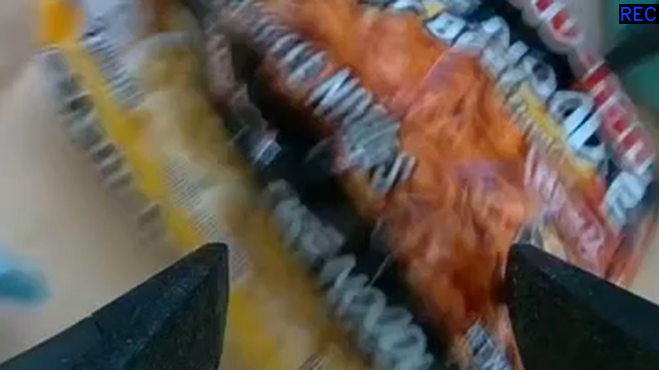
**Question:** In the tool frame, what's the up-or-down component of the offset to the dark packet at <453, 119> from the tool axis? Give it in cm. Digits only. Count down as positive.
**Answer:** -2.1

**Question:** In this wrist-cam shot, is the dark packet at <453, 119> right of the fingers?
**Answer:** Yes.

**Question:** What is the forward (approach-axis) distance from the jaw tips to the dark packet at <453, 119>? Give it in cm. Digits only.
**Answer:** 2.5

